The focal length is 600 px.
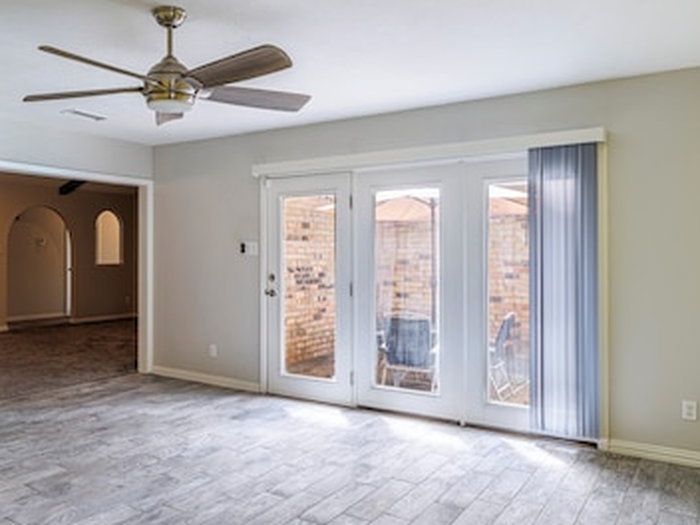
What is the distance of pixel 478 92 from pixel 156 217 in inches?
142

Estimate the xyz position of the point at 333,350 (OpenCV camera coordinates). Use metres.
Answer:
(-0.19, 0.80, 5.53)

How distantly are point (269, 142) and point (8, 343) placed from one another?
5.39 meters

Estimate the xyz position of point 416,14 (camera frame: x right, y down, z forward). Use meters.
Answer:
(0.31, -1.25, 3.15)

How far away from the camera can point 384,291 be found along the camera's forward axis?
17.3ft

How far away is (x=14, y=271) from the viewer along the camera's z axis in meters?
10.0

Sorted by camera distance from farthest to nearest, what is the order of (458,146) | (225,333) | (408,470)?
1. (225,333)
2. (458,146)
3. (408,470)

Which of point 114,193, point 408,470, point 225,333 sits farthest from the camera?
point 114,193

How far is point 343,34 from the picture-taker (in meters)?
3.36

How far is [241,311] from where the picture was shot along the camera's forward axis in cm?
592

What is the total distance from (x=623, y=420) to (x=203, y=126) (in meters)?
4.04

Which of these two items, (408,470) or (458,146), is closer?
(408,470)

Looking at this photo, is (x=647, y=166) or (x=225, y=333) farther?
(x=225, y=333)

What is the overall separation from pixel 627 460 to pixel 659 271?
1246mm

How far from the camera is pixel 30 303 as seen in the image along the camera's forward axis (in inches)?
403

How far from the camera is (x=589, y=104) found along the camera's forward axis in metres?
4.55

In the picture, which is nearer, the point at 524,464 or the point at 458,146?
the point at 524,464

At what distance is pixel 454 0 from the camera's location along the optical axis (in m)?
3.02

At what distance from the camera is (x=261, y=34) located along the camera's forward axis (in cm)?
327

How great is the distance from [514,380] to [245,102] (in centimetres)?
293

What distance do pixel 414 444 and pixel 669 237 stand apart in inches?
84.1

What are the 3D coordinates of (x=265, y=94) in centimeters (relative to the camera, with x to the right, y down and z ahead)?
(-47, -92, 328)

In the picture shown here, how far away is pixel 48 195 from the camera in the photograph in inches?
394
